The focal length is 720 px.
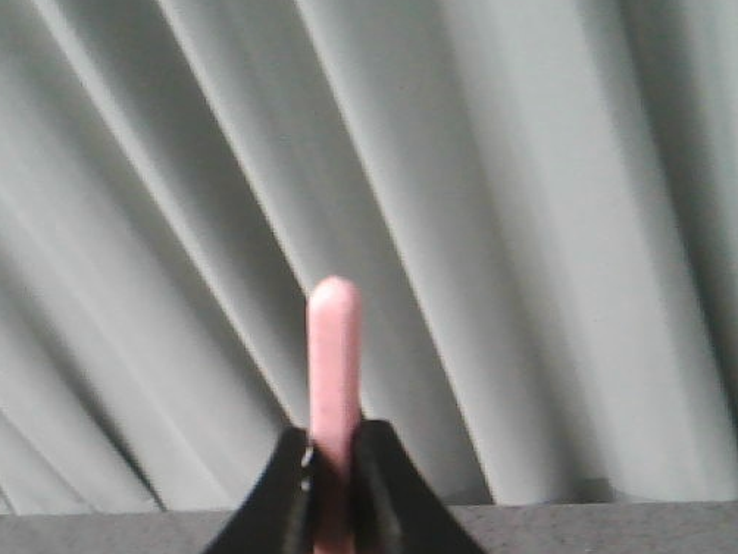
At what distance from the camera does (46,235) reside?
57.4cm

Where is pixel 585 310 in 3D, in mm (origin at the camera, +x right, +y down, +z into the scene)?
(147, 23, 502)

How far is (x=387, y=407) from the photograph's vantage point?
0.61 meters

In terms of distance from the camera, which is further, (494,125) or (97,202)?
(97,202)

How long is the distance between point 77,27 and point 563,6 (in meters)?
0.31

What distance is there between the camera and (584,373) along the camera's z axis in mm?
549

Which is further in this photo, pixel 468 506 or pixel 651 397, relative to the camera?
pixel 468 506

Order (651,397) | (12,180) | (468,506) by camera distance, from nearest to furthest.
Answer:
(651,397) < (12,180) < (468,506)

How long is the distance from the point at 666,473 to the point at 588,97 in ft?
0.96

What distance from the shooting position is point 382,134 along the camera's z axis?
0.46 metres

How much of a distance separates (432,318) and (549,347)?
10.0 centimetres

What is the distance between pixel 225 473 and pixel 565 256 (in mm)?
388

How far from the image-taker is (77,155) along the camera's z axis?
54.6cm

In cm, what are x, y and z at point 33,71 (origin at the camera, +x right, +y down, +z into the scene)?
(-24.5, -15.0, 52.1)

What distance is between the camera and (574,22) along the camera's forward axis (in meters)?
0.40

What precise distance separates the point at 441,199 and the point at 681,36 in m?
0.17

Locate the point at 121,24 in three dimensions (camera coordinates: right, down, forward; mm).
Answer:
(-169, -172, 490)

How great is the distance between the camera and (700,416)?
1.659 ft

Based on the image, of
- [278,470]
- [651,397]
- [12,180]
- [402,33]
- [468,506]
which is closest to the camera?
[278,470]

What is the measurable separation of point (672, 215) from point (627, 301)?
0.06 metres

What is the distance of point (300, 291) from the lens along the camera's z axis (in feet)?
1.96

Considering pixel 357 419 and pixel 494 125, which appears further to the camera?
pixel 494 125

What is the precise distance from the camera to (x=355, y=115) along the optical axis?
454 mm
